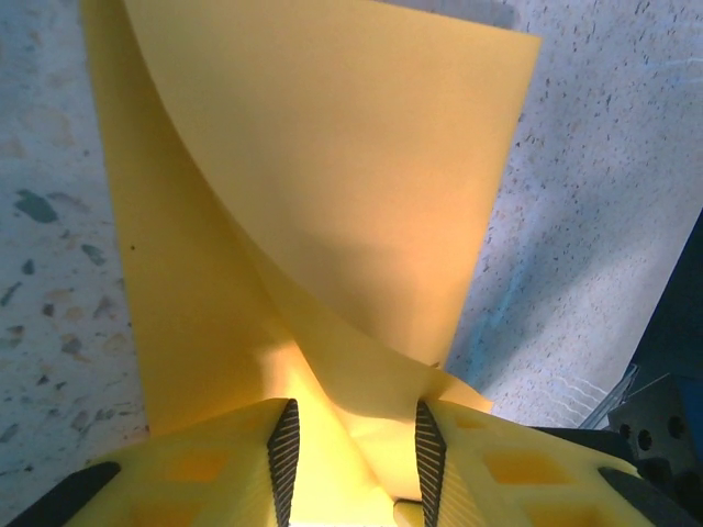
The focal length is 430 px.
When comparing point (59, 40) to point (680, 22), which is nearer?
point (59, 40)

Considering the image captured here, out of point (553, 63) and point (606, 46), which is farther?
point (606, 46)

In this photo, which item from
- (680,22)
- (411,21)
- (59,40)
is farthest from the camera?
(680,22)

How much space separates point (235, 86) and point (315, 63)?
0.016m

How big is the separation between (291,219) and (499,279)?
103 millimetres

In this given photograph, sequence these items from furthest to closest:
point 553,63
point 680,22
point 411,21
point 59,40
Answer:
point 680,22 → point 553,63 → point 411,21 → point 59,40

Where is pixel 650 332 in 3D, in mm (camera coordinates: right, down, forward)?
(412, 95, 582)

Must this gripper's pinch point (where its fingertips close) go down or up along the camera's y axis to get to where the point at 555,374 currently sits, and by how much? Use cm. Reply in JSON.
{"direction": "down", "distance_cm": 3.9}

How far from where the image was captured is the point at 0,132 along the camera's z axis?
4.9 centimetres

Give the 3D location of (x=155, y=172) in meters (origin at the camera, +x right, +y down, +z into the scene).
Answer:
(-0.029, -0.013, 0.062)

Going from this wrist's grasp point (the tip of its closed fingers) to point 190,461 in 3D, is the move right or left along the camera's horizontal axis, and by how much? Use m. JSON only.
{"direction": "left", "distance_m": 0.026}

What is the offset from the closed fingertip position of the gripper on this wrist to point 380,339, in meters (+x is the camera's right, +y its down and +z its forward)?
(0.007, -0.013, 0.024)

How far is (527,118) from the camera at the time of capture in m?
0.129

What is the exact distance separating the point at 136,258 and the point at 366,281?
0.054 meters

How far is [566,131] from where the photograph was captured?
0.496ft

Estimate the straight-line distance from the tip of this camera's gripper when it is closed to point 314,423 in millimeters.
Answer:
22

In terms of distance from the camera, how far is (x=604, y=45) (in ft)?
0.482

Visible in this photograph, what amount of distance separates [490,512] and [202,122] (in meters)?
0.066

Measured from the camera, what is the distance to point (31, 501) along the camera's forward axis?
2.68 inches

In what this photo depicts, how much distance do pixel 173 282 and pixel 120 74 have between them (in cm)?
3.2

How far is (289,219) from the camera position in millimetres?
82

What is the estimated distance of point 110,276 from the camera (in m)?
0.063

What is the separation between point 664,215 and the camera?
33.0cm

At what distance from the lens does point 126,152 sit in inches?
2.31

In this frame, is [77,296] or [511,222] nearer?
[77,296]

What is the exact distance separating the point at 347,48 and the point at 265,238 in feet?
0.123

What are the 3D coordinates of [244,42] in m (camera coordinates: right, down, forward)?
(-0.016, -0.033, 0.064)
